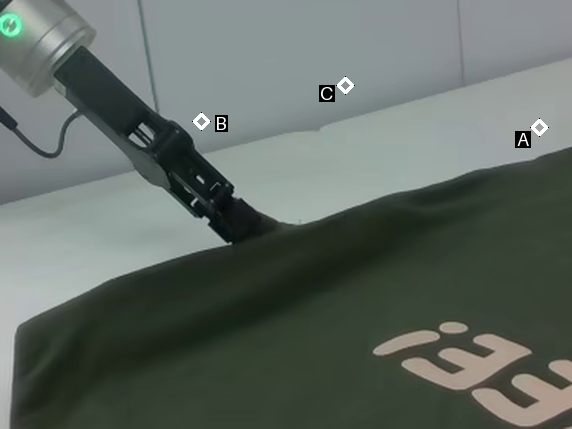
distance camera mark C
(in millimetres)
1023
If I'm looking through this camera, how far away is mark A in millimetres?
855
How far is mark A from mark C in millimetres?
241
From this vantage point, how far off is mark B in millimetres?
946
